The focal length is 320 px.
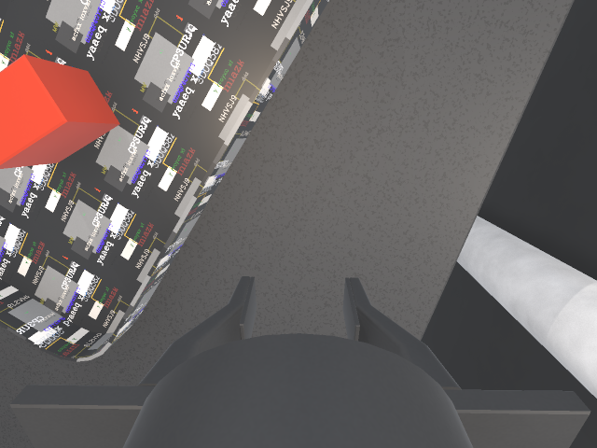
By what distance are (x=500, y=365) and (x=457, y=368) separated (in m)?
0.12

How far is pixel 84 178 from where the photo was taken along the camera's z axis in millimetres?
201

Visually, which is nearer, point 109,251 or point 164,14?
point 164,14

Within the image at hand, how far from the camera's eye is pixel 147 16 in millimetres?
173

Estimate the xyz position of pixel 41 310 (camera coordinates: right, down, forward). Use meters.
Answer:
(-0.183, 0.061, 0.226)

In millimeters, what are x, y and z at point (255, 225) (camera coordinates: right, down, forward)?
(-28, 1, 203)

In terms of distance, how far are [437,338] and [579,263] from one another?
1.204 feet

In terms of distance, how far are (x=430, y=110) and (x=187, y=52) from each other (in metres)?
0.14

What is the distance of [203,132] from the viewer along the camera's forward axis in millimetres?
187

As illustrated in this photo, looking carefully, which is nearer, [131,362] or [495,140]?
[495,140]

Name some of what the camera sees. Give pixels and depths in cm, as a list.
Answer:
- block (48, 112): 14.9 cm
- tray (141, 165): 19.6 cm

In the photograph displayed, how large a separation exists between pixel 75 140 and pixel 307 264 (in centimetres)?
15.2

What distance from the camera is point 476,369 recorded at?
1.821 ft

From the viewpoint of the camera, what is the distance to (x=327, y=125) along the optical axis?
0.18 meters

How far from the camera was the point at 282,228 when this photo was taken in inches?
7.95

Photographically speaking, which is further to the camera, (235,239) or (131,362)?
(131,362)

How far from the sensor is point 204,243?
20.9 centimetres

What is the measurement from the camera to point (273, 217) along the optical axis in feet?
0.66
